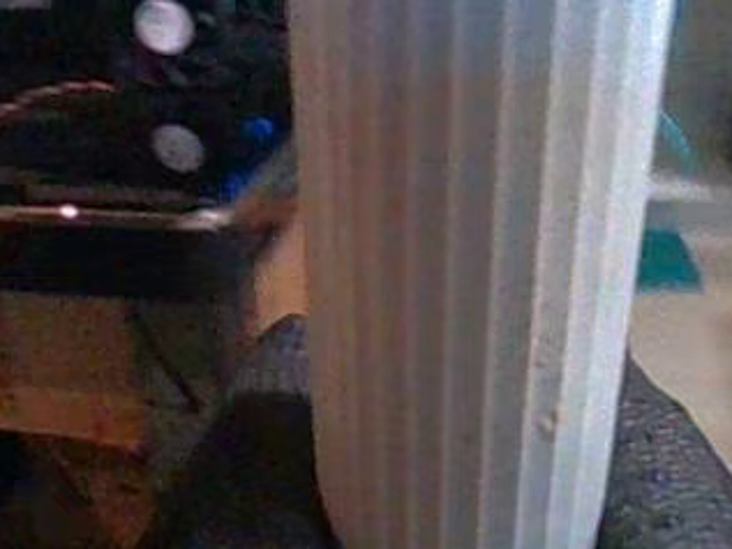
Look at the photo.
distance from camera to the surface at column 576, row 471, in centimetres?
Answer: 6.1 cm
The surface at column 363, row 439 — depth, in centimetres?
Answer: 6.1 cm
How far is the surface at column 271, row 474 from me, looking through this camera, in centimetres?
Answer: 7.0 cm
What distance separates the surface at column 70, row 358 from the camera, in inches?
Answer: 32.4 in
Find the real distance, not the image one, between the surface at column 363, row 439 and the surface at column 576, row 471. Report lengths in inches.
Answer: 0.6 in
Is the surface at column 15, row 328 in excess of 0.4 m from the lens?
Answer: Yes
